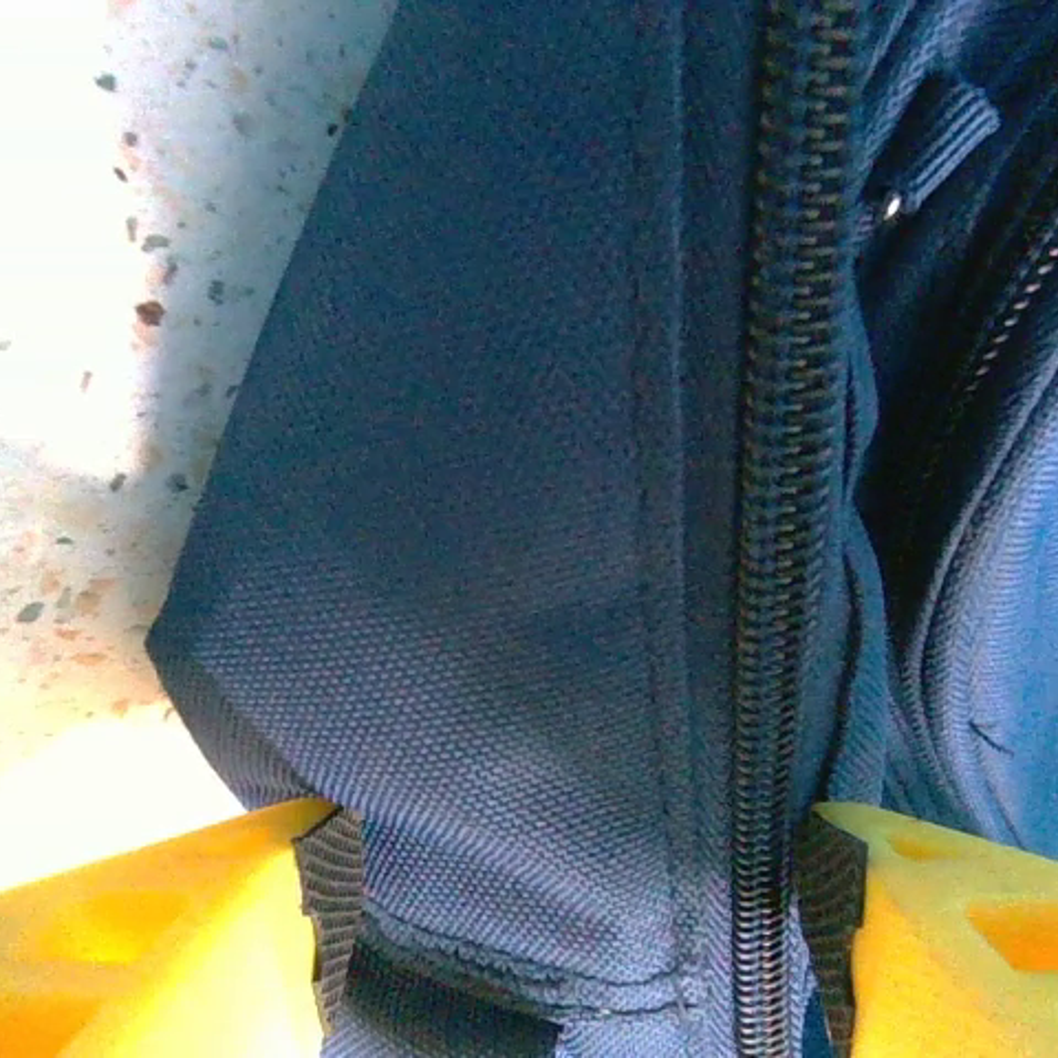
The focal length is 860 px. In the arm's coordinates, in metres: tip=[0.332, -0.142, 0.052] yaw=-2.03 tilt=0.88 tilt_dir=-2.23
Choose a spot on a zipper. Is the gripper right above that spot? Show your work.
Zipper: at (785, 444)
Where the gripper would land: (575, 843)
Offset right in the picture ≈ 0.017 m
Offset up in the picture ≈ 0.045 m
Picture right, in the arm's axes = (cos(yaw), sin(yaw)) = (cos(-2.03), sin(-2.03)) = (-0.443, -0.896)
Picture up, in the arm's axes = (-sin(yaw), cos(yaw)) = (0.896, -0.443)
Move = offset right × picture right + offset up × picture up = 0.017 × (-0.443, -0.896) + 0.045 × (0.896, -0.443) = (0.033, -0.035) m
New position = tip + move = (0.332, -0.142) + (0.033, -0.035) = (0.365, -0.177) m
Distance to move = √(0.033² + (-0.035)²) = 0.048 m
Lined up (within 0.02 m)? 0.048 ≥ 0.02, so no
